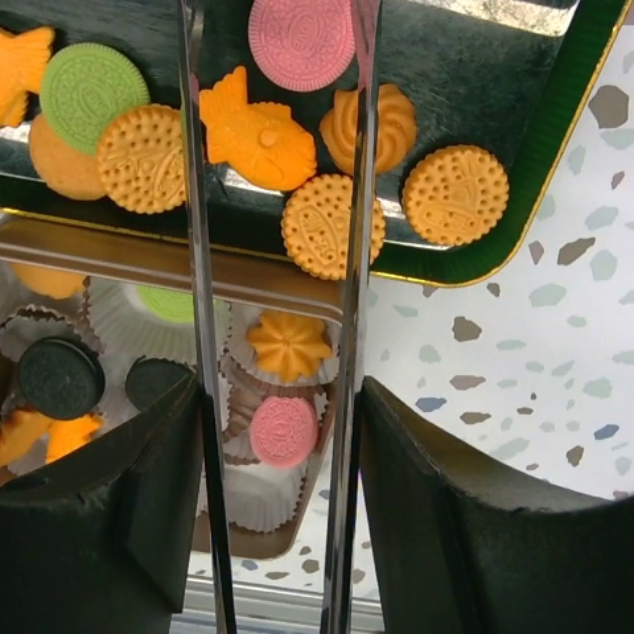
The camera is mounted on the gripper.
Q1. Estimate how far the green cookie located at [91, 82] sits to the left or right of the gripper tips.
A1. 7.9 centimeters to the left.

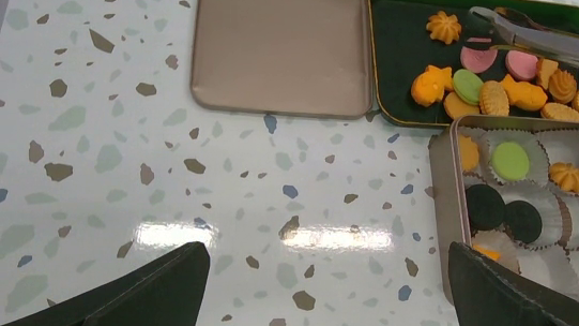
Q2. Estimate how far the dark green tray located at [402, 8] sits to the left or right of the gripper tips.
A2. 7.6 centimeters to the right.

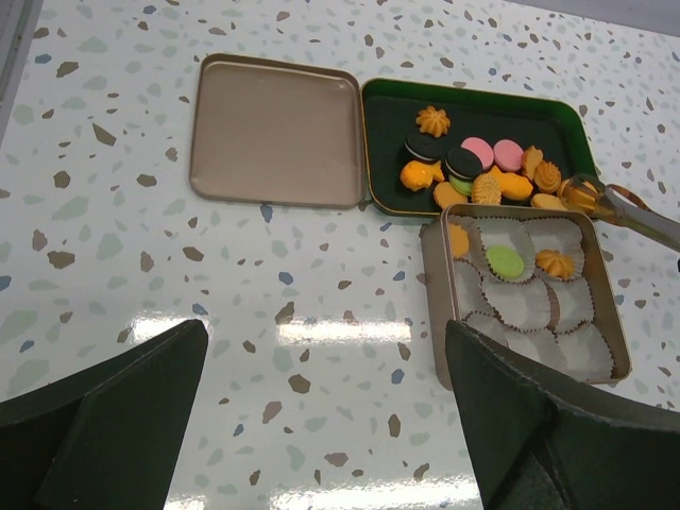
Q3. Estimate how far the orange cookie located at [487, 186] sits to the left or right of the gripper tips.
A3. 17.2 centimeters to the right.

